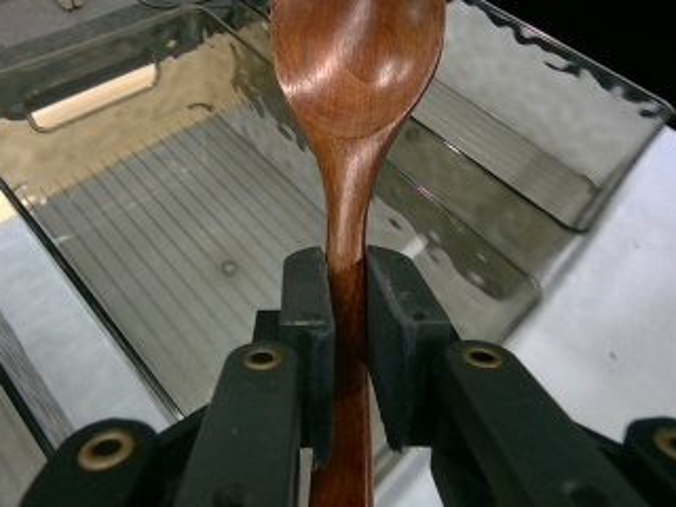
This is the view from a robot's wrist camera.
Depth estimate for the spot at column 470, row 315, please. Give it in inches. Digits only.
10.7
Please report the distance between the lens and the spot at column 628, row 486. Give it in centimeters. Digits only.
4.8
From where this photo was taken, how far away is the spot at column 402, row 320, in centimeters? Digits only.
7.5
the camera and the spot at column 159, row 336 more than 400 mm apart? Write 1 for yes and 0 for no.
0
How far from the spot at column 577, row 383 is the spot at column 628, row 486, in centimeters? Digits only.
25.9
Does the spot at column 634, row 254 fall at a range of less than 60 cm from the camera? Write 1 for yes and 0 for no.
1
